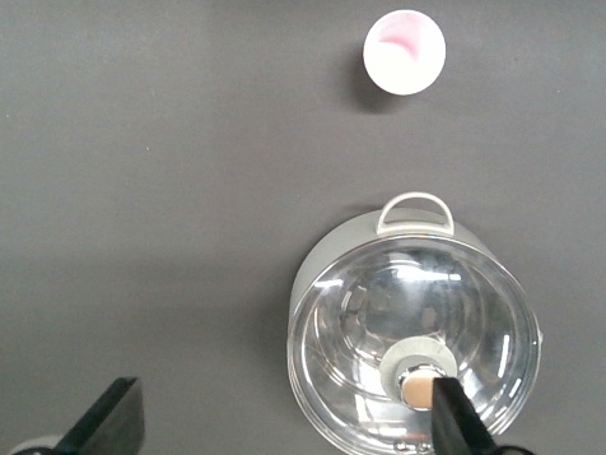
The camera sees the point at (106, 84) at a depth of 55 cm.
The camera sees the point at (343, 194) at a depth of 57 cm.
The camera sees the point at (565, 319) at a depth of 60 cm.
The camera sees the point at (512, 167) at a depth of 56 cm.
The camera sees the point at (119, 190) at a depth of 58 cm.
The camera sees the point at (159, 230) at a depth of 59 cm.
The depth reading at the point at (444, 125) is 55 cm.
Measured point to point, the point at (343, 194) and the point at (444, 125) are 14 cm apart.
